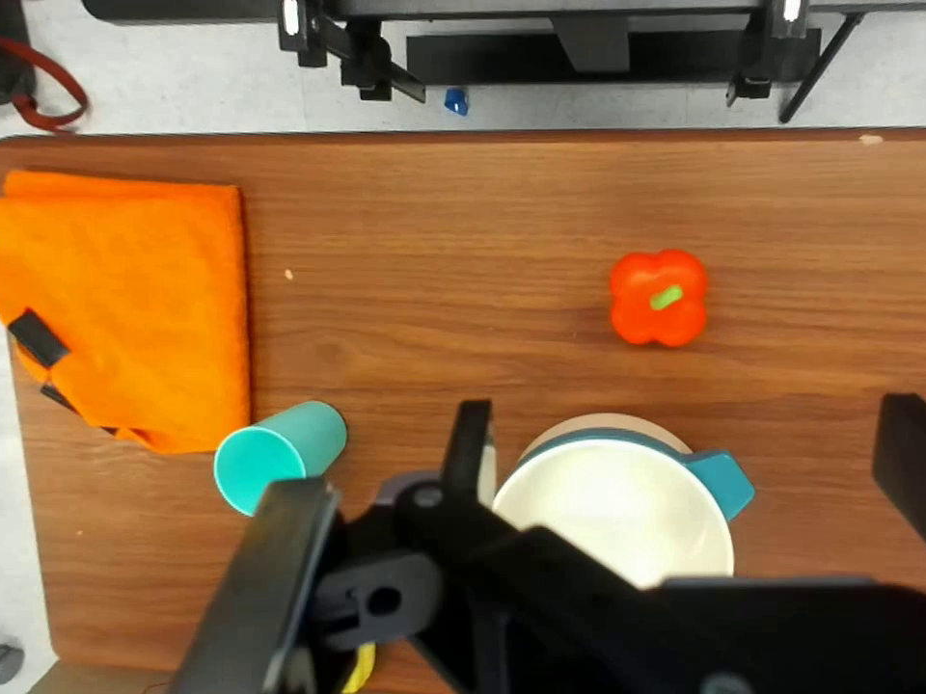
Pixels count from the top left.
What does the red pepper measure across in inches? 1.7 inches
